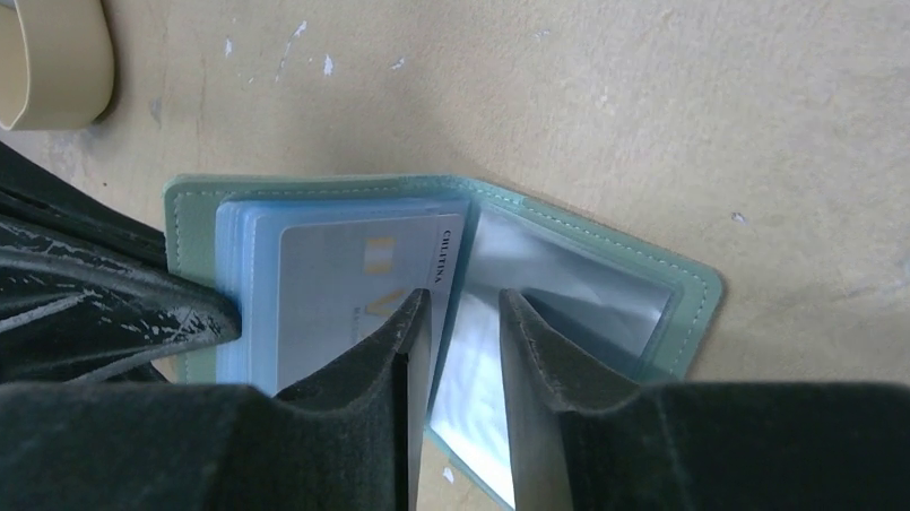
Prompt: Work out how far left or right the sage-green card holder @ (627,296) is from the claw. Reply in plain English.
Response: Just about 0.045 metres right.

